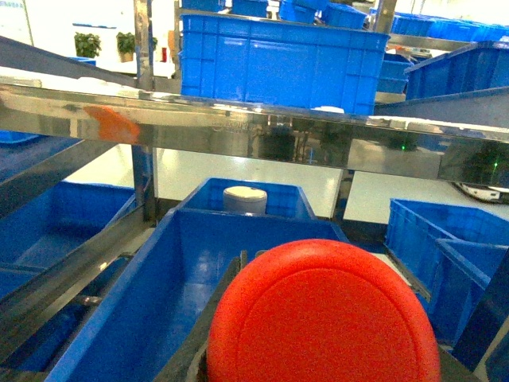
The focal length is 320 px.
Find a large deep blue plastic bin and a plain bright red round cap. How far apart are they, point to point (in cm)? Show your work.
Large deep blue plastic bin: at (273, 63), depth ≈ 63.8 cm
Plain bright red round cap: at (316, 310), depth ≈ 5.9 cm
Gap in the image plane ≈ 29.0 cm
Depth gap = 63.8 - 5.9 = 57.9 cm
Distance = √(gap in the image plane² + depth gap²) = √(29.0² + 57.9²) = 64.8 cm
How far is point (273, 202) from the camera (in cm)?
108.3
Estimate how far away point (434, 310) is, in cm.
68.4
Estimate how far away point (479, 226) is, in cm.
107.5
